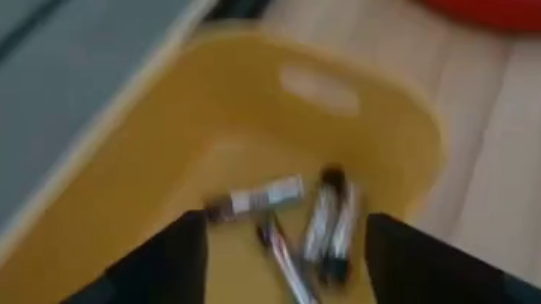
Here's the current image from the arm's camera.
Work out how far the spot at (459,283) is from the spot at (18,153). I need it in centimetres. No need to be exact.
Approx. 129 cm.
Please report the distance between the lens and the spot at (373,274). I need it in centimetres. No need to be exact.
Approx. 10 cm.
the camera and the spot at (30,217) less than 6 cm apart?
No.
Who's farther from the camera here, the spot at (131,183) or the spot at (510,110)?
The spot at (510,110).
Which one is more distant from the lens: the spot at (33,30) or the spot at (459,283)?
The spot at (33,30).
